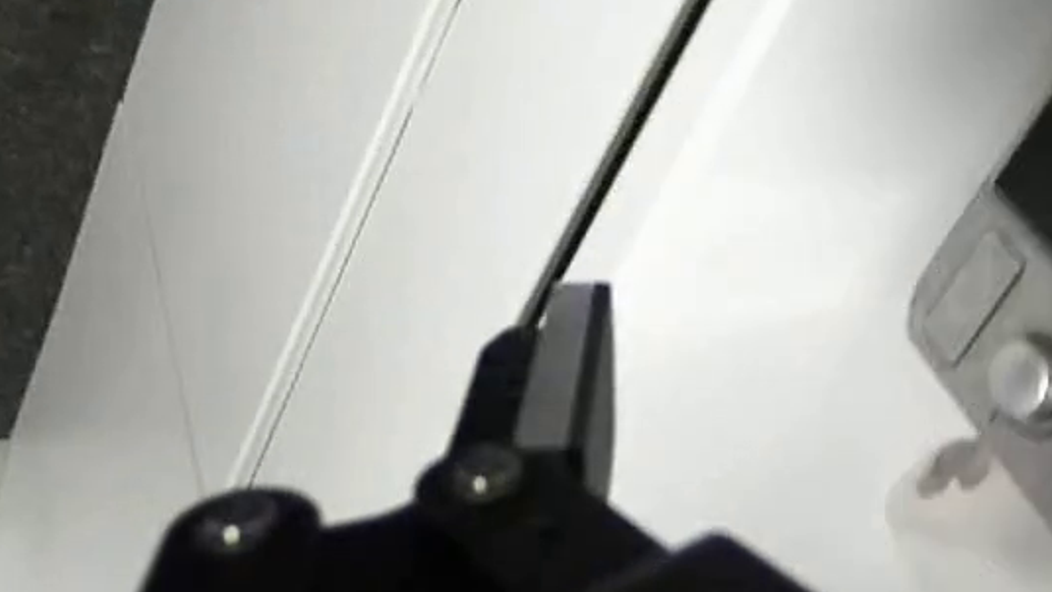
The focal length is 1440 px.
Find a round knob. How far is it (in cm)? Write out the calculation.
Position in the image: (1029, 366)
Endpoints: (1034, 335), (1034, 431)
Span in the image = 431 - 335 = 96 px
Real span ~ 3.6 cm
Depth = focal length * real span / span in the image = 1440 * 3.6 / 96 = 54.0 cm
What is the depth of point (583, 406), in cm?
12.9
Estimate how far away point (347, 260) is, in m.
0.792
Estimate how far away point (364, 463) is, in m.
0.723
